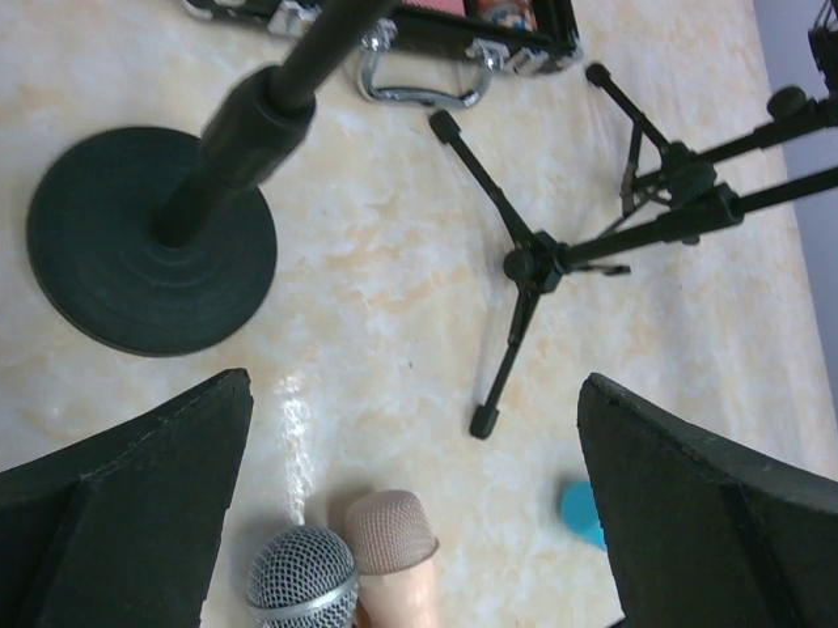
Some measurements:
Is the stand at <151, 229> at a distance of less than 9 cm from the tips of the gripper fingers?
No.
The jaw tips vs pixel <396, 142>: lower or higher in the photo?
Lower.
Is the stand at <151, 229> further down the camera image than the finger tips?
No.
